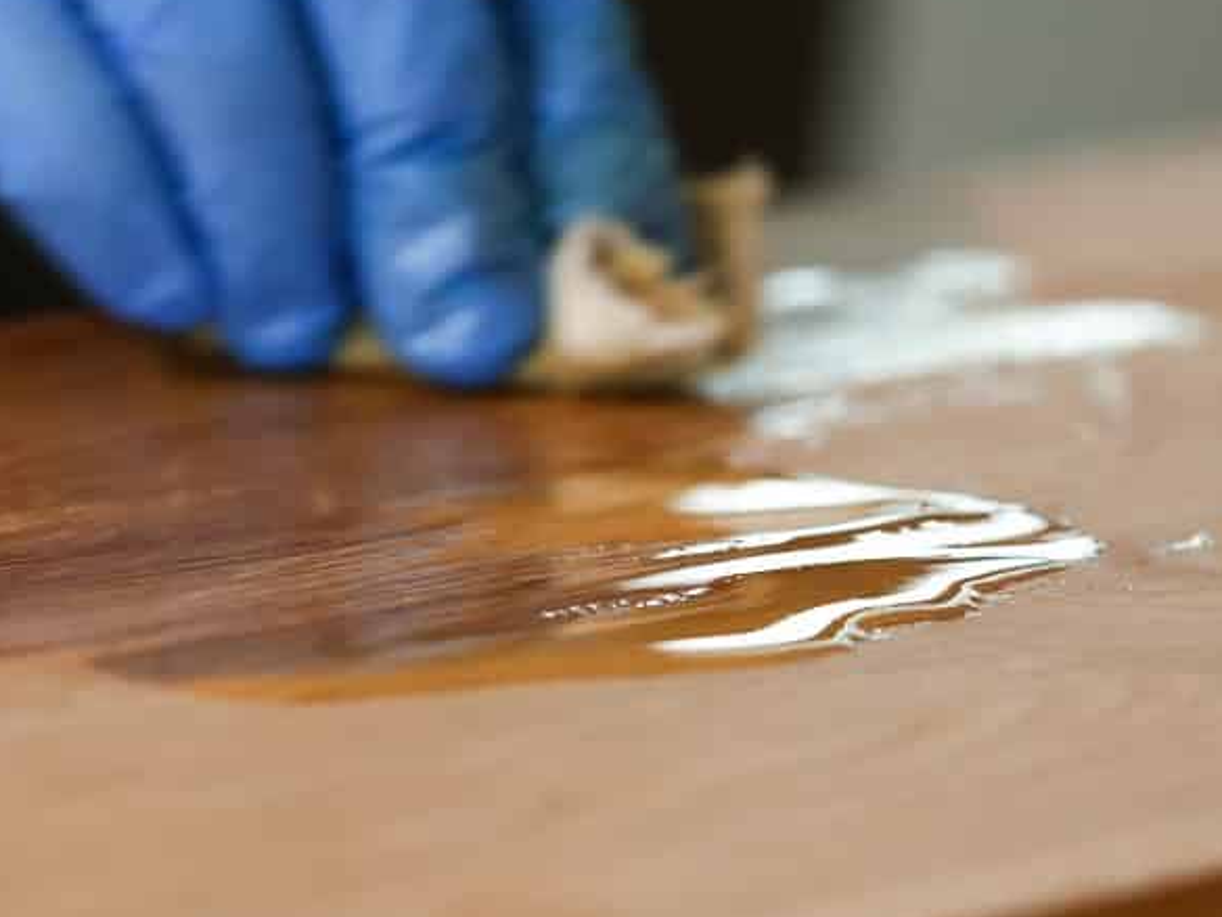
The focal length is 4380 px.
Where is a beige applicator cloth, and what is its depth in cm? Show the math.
Location: (632, 298)
Edges: (216, 346), (760, 252)
Apparent span = √((760 - 216)² + (346 - 252)²) = 552 px
Physical span ≈ 6.8 cm
Distance = focal length · physical span / apparent span = 4380 · 6.8 / 552 = 54.0 cm
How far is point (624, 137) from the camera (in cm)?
55.9
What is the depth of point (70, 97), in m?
0.54
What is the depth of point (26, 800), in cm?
38.7
